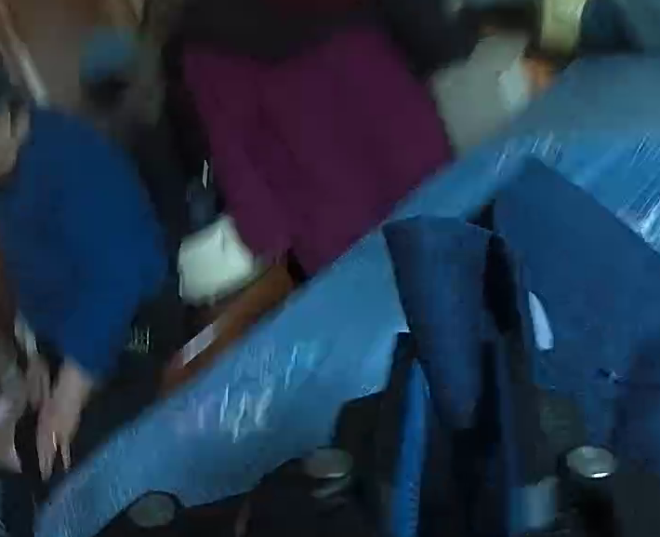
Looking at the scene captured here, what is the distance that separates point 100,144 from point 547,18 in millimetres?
953

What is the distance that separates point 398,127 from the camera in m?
1.179

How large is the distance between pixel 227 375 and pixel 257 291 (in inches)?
16.54

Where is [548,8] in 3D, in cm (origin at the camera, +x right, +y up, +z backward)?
(45.3, 55.6, -107.8)

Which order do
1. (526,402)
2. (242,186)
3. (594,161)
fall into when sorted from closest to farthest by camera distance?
(526,402)
(594,161)
(242,186)

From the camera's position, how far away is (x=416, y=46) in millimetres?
1168

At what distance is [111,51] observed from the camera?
1.128 metres

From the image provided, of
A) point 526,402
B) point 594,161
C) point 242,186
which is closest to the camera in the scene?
point 526,402

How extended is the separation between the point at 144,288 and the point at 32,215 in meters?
0.245

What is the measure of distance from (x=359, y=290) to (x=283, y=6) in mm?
613

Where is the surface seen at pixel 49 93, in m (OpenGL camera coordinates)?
(-0.697, 0.392, -1.234)

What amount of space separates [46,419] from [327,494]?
3.055 feet

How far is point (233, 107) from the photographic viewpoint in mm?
1013

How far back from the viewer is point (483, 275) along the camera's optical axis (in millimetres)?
134

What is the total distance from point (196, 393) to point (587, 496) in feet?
2.226

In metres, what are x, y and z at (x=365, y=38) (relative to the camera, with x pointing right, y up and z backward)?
(0.062, 0.471, -1.123)

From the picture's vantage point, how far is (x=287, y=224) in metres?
1.082

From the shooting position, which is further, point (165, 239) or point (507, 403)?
point (165, 239)

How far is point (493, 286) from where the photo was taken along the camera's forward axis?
13.1 centimetres

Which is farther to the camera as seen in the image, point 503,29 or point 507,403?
point 503,29

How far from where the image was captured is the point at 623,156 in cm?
67.7

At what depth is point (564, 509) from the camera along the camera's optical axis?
0.243 ft

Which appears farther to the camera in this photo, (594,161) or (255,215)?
(255,215)
